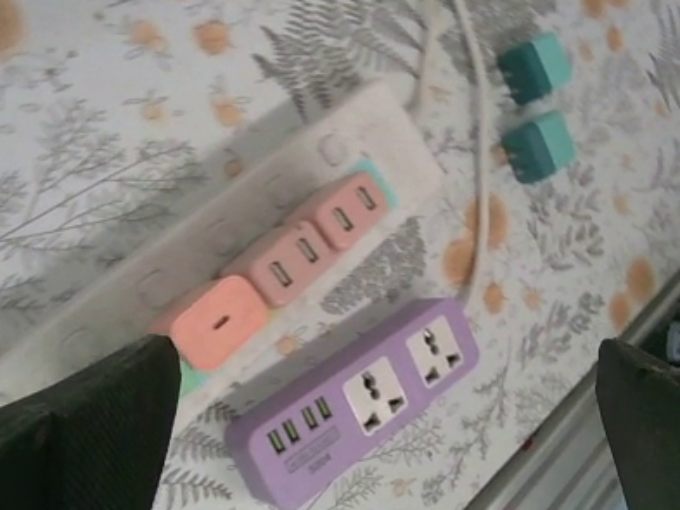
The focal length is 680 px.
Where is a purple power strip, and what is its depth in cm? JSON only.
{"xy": [322, 424], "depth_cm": 36.0}
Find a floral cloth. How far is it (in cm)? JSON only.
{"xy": [68, 26], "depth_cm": 33.4}
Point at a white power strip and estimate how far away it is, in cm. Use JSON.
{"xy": [369, 130], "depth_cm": 39.4}
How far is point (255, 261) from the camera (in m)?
0.30
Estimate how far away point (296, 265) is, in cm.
30.9
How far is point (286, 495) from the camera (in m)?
0.34
